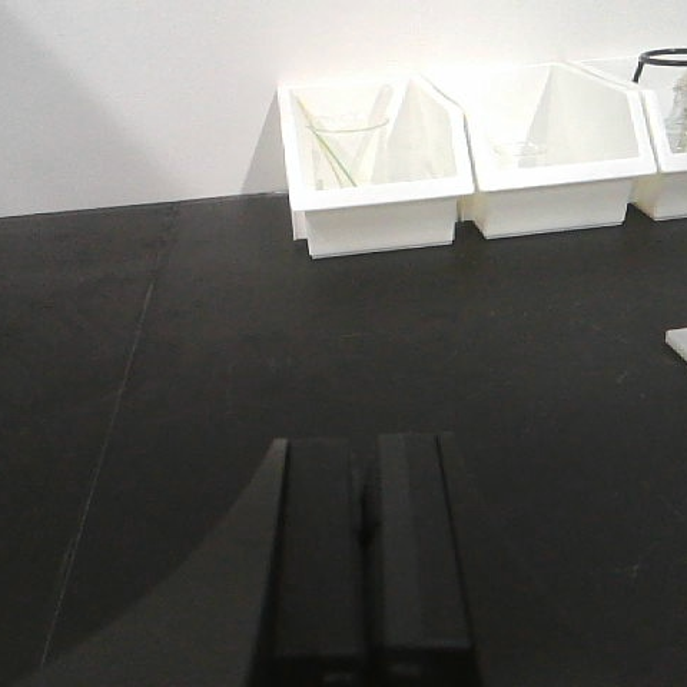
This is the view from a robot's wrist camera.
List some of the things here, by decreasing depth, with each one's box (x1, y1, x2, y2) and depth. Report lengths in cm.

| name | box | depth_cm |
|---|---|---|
| white plastic bin | [428, 63, 656, 238] | 76.8 |
| white plastic bin | [278, 76, 474, 258] | 75.0 |

